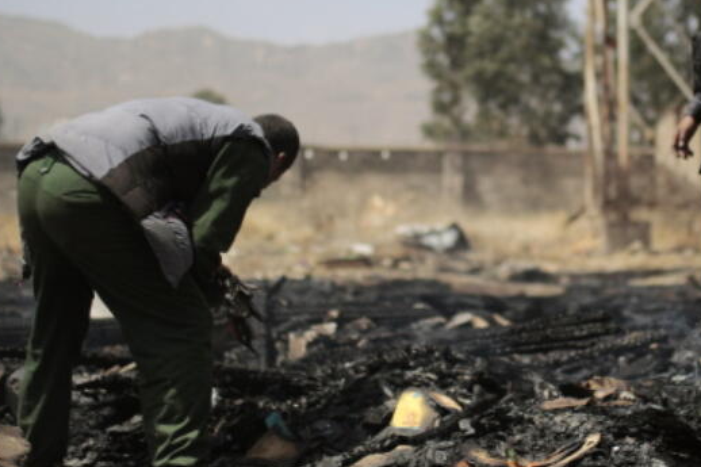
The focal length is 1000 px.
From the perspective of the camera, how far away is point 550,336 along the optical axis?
226 inches

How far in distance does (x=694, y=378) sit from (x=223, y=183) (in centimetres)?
226

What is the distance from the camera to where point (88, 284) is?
3975 millimetres

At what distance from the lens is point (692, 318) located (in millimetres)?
6339

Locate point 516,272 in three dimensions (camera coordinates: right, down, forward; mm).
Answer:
(2384, 566, 14238)

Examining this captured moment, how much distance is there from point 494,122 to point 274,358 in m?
27.2

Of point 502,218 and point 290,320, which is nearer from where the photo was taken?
point 290,320

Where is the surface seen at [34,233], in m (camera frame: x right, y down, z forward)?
(-1.10, -0.01, 3.76)

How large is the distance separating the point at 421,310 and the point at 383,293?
2470mm

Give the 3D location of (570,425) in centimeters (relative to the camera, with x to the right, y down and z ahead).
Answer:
(82, 72, 369)

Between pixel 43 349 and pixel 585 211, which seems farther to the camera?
pixel 585 211

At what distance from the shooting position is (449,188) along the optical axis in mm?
21256

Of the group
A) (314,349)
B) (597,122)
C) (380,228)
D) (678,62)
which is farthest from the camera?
(678,62)

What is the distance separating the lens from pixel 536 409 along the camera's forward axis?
4.00 m

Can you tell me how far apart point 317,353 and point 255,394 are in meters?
1.10

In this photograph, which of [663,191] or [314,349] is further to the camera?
[663,191]

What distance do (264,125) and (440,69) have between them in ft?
96.5

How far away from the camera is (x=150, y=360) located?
367 centimetres

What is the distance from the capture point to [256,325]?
6.65m

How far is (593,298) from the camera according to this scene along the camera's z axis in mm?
10121

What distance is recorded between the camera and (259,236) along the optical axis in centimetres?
1977

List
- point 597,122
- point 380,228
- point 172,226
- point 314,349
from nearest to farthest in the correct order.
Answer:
point 172,226, point 314,349, point 597,122, point 380,228

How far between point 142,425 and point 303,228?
54.3 ft
